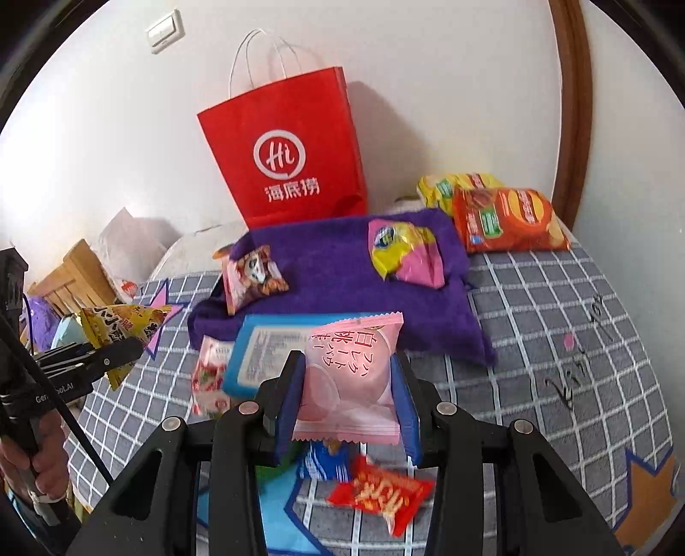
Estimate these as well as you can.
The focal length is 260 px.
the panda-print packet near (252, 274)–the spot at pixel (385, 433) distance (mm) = 293
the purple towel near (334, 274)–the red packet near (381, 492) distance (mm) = 279
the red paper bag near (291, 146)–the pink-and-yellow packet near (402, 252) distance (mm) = 227
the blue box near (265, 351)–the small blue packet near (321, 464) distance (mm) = 114
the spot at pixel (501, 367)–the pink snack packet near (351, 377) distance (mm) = 197
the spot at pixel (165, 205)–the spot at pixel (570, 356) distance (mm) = 848
